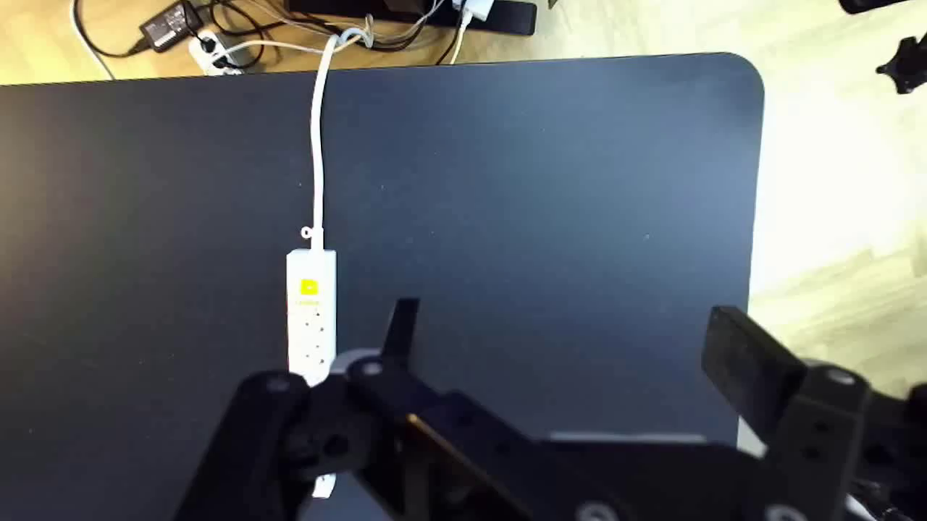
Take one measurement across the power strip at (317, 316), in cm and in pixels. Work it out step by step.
True size ≈ 6.0 cm
Edges: (288, 317), (335, 316)
Apparent size = sqrt((335 - 288)^2 + (317 - 316)^2) = 47 px
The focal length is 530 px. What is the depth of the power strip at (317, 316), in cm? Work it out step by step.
Distance from the camera = focal length * true size / apparent size = 530 * 6.0 / 47 = 67.7 cm
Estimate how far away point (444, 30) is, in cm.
122.2
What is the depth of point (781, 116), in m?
1.352
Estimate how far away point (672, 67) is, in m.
0.617
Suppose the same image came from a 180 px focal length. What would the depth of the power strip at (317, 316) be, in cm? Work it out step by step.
Distance from the camera = focal length * true size / apparent size = 180 * 6.0 / 47 = 23.0 cm
